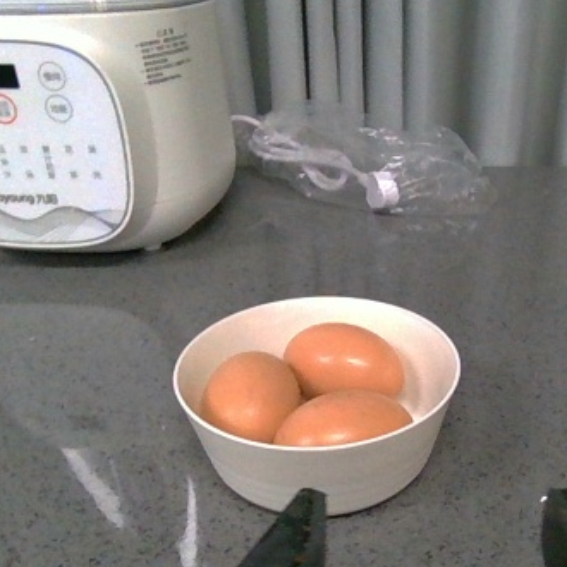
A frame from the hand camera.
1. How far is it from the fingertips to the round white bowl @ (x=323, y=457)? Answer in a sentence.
The separation between the fingertips and the round white bowl @ (x=323, y=457) measures 5.7 inches.
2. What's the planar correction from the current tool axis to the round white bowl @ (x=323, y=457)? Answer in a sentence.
To center the round white bowl @ (x=323, y=457) on the tool axis, the gripper moves 0.9 inches to the left and 3.3 inches down.
